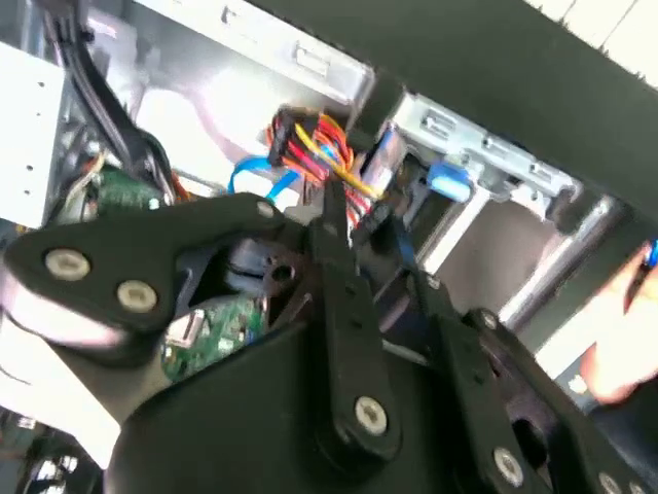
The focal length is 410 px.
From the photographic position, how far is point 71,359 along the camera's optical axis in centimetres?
6.5

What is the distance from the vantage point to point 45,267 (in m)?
0.066

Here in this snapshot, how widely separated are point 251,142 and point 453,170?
0.635ft

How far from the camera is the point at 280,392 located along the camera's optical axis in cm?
7.1

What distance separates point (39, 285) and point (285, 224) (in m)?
0.063

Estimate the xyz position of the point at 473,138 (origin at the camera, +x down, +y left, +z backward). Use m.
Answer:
(-0.043, -0.060, -0.166)

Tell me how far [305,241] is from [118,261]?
2.15 inches

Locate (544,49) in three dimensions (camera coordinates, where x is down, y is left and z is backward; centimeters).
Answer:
(-7.0, -7.8, -14.6)

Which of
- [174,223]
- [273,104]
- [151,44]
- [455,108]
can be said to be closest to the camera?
[174,223]

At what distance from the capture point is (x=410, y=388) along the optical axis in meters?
0.085

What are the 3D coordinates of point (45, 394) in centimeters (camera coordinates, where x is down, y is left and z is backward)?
(2.6, 4.9, -7.0)

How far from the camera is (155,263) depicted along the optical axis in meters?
0.078

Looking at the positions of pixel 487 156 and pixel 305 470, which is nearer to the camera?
pixel 305 470

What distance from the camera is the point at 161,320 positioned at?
6.8 centimetres

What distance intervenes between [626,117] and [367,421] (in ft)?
0.552

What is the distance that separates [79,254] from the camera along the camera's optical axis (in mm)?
71

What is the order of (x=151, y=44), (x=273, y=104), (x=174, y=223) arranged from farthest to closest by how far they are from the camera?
(x=273, y=104) → (x=151, y=44) → (x=174, y=223)

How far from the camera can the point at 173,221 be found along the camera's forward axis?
3.59 inches

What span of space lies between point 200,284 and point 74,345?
1.52 inches

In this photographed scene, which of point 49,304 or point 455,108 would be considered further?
point 455,108

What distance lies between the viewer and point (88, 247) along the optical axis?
7.3cm

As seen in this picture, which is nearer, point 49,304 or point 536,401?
point 49,304

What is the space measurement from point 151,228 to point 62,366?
32 millimetres
